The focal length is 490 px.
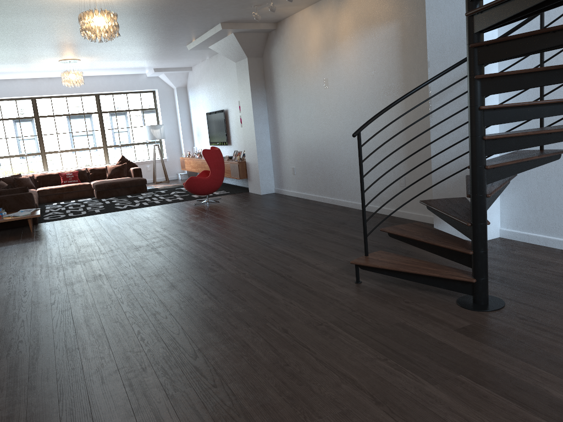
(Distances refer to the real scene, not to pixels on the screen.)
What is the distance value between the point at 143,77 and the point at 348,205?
8.61 metres

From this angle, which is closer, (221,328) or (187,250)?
(221,328)

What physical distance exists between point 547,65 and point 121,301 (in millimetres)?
4081

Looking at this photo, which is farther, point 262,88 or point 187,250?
point 262,88

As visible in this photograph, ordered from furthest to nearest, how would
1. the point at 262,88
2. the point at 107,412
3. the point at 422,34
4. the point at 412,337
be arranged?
the point at 262,88 → the point at 422,34 → the point at 412,337 → the point at 107,412

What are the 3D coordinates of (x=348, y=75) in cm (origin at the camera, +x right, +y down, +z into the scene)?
(92, -187, 671)

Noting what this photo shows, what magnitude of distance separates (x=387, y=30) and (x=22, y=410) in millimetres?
5314

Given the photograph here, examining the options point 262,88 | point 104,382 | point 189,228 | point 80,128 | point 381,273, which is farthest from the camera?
point 80,128

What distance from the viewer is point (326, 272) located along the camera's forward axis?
424 centimetres

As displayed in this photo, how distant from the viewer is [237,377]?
2.60 meters

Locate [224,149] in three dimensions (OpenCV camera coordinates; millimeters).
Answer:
(-1379, -1484, 11701)

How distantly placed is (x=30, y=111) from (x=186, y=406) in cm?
1240

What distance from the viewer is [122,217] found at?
27.0 feet

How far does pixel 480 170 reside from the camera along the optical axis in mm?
3073

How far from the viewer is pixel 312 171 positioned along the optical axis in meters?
8.03

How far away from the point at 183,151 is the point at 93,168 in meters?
2.63

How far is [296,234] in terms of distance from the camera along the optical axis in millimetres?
5792

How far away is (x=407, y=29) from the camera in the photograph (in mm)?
5548

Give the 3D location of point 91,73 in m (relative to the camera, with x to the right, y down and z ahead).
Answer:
(-4.84, -3.50, 12.44)

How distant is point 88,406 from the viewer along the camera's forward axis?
246cm

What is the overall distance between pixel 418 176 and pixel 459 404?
12.8 ft

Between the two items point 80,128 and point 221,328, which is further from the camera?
point 80,128

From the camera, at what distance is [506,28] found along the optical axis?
4.43 meters
